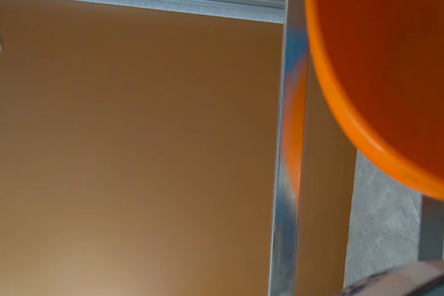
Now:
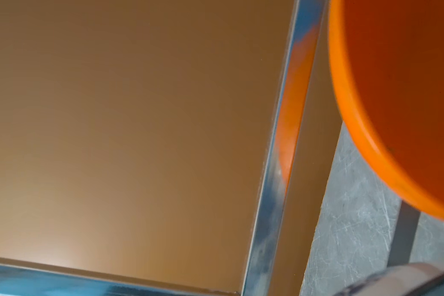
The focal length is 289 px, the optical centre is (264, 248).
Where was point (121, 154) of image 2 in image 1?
[153, 206]
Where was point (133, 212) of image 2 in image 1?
[168, 258]
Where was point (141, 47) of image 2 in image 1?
[161, 109]
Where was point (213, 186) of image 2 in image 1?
[239, 222]
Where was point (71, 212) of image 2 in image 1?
[113, 266]
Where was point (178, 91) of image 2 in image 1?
[198, 140]
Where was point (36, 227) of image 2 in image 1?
[85, 285]
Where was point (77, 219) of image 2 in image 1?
[119, 273]
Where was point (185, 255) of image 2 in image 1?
[221, 293]
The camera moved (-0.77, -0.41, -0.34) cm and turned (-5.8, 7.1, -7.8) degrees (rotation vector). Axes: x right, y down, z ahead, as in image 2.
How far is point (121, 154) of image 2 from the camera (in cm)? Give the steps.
Match in image 1: (153, 206)
Lens distortion: small, but non-square pixels can throw off triangulation
Depth ≈ 46.1 cm
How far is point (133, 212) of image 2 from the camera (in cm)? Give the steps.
Match in image 1: (168, 258)
Lens distortion: small
Corrected for the turn = (168, 258) rotated by (5.8, -7.1, 7.8) degrees = (127, 212)
Shift in x = 127 - 133 = -6 px, too small to triangulate
Depth ≈ 48.5 cm
